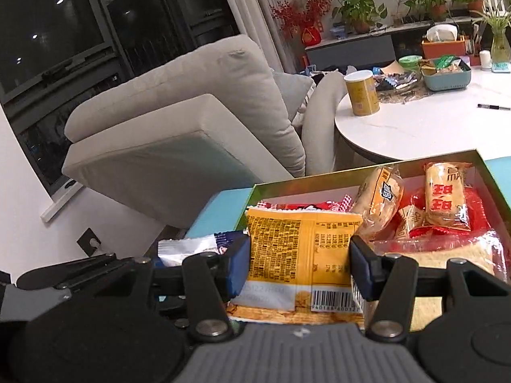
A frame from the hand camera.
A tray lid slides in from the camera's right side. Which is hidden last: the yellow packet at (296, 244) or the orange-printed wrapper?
the yellow packet
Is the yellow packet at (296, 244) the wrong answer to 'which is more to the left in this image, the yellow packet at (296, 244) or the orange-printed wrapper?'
no
